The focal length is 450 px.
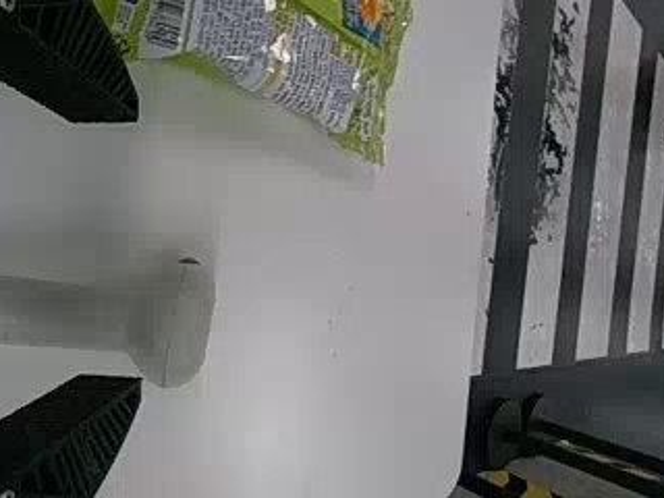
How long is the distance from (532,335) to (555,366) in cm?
36.2

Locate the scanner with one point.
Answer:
[175,322]

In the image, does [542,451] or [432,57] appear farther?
[542,451]

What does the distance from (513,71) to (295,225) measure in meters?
2.040

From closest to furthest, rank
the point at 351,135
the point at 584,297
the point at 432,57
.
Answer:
the point at 351,135 < the point at 432,57 < the point at 584,297

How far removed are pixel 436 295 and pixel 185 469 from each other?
0.290 m

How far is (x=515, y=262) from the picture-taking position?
7.087ft

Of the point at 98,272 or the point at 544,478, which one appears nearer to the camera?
the point at 98,272

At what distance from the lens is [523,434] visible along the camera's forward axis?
2040 mm

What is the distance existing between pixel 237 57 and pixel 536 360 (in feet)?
8.201

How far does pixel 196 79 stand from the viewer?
285mm

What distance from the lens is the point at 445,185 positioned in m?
0.473

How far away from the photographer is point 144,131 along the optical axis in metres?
0.265

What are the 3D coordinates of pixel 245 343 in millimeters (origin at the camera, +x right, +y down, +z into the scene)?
(-63, 68, 324)

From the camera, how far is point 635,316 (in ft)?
11.345

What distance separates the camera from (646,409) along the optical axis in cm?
379.2

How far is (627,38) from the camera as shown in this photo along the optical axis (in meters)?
2.980

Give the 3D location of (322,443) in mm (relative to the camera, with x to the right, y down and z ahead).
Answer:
(-8, 165, 383)
